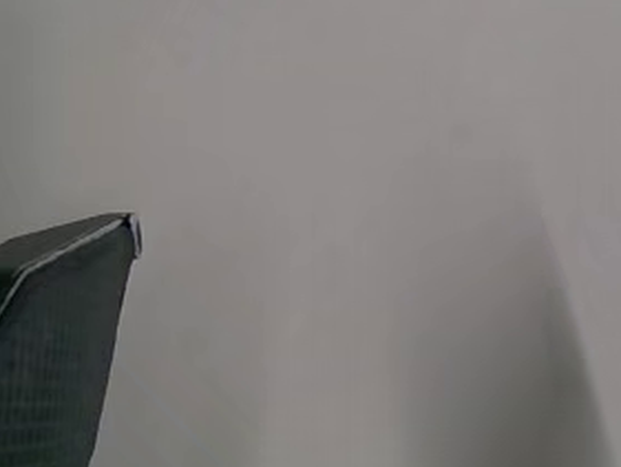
Please tell me the depth of the point at <546, 102> as seen from the camera. Give it in cm. A rough figure will do. Reply in plain English.
=> 14cm, roughly.
distance from camera to the point at <29, 337> in cm? A rough figure will do. Reply in plain English.
=> Depth: 7cm.
What is the depth value of the point at <498, 461> in cm? A rough figure will do. Reply in plain English.
=> Around 11cm.
